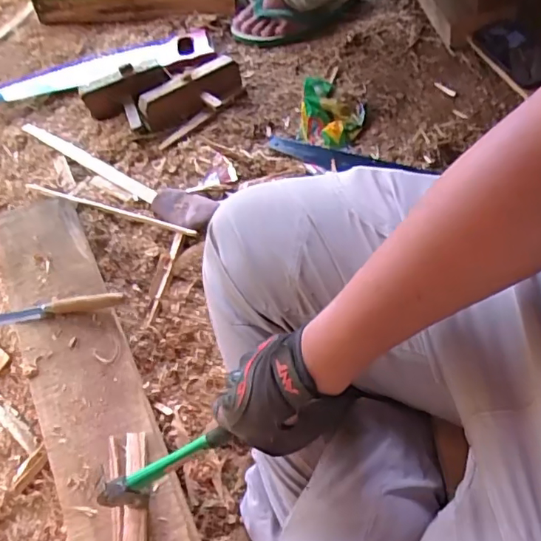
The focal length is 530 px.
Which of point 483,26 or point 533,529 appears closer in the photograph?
point 533,529

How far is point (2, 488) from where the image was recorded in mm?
648

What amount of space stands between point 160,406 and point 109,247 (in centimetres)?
25.8

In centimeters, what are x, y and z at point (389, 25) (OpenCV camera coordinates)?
(23.3, -47.8, 102.9)

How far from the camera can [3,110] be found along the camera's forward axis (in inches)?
38.37

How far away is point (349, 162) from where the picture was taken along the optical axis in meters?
0.848

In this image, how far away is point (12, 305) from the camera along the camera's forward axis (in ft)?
2.318

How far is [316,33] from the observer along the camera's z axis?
1057 mm

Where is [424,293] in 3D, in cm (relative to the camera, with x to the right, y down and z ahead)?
(10.8, 1.6, 36.9)

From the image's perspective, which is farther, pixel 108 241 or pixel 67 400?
pixel 108 241

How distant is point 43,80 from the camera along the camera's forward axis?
97.9 centimetres

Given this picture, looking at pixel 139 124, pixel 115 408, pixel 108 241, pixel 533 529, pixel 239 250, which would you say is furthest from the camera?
pixel 139 124

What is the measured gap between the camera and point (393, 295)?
1.224ft

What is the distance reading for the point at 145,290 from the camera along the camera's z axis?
74.7cm

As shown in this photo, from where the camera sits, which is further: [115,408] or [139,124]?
[139,124]

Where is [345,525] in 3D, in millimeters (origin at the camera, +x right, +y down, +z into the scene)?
(62, 210, 433)

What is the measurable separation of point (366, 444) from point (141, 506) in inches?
9.67

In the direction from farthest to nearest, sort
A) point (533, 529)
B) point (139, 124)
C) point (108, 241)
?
point (139, 124) → point (108, 241) → point (533, 529)

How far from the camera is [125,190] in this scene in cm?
84.3

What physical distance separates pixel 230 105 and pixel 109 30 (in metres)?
0.354

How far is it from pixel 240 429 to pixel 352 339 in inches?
5.22

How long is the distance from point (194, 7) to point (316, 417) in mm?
974

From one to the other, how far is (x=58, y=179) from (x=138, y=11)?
0.450 metres
